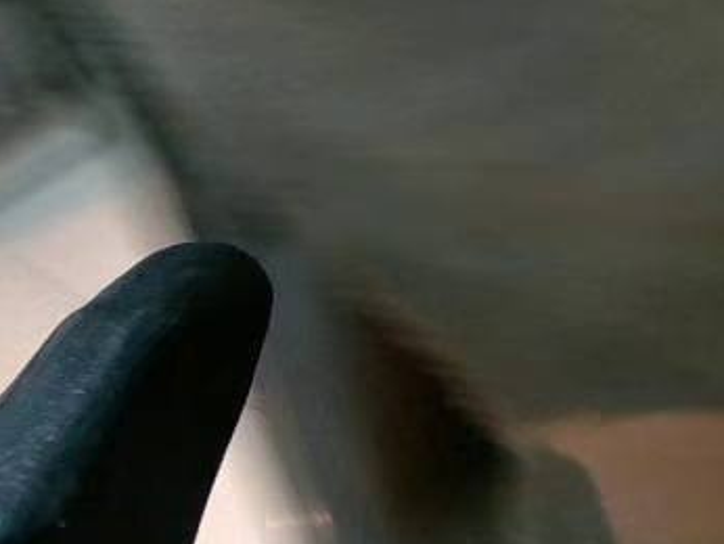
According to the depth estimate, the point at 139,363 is 7.4 cm from the camera.
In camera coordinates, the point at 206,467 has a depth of 9.6 cm.
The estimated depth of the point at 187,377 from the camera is 8.2 cm.
